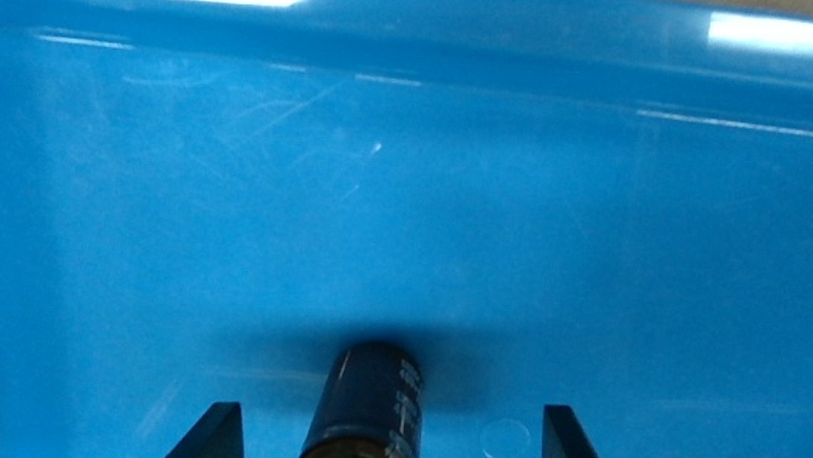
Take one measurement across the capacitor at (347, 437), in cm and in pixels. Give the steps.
Physical size ≈ 2.8 cm
Edge pixels: (307, 436), (419, 440)
Size in the image = √((419 − 307)² + (440 − 436)²) = 112 px
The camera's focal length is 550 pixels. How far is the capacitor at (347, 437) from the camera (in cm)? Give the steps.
Distance = focal length × physical size ÷ size in the image = 550 × 2.8 ÷ 112 = 13.8 cm
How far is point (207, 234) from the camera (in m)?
0.158
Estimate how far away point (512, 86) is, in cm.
14.2
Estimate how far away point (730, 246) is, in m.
0.155
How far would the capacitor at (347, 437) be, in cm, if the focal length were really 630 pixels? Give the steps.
Distance = focal length × physical size ÷ size in the image = 630 × 2.8 ÷ 112 = 15.8 cm
